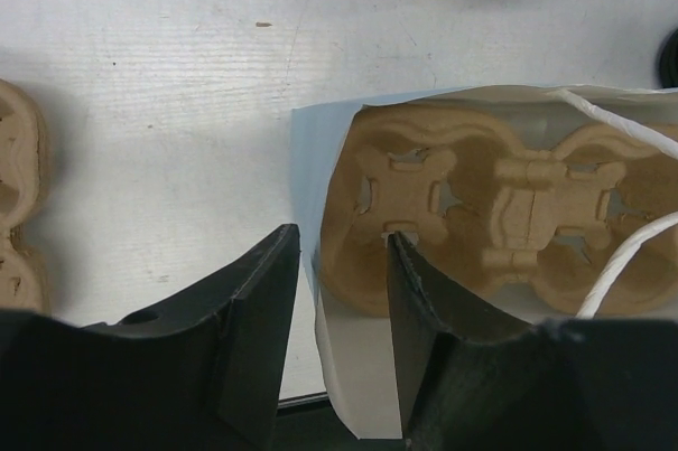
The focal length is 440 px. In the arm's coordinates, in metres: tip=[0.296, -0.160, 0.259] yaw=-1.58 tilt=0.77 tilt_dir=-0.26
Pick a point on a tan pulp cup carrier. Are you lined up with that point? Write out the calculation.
Tan pulp cup carrier: pixel (541, 218)
Going straight down, the gripper lands at: (288, 167)
Gap right in the image ≈ 0.112 m
Gap up in the image ≈ -0.008 m
Image right, in the arm's axes = (cos(yaw), sin(yaw)) = (cos(-1.58), sin(-1.58)) = (-0.009, -1.000)
Image up, in the arm's axes = (-sin(yaw), cos(yaw)) = (1.000, -0.009)
Move = gap right · image right + gap up · image up = 0.112 · (-0.009, -1.000) + (-0.008) · (1.000, -0.009) = (-0.009, -0.112) m
New position = tip + move = (0.296, -0.160) + (-0.009, -0.112) = (0.287, -0.272) m
Distance to move = √((-0.009)² + (-0.112)²) = 0.112 m
Lined up (within 0.02 m)? 0.112 ≥ 0.02, so no
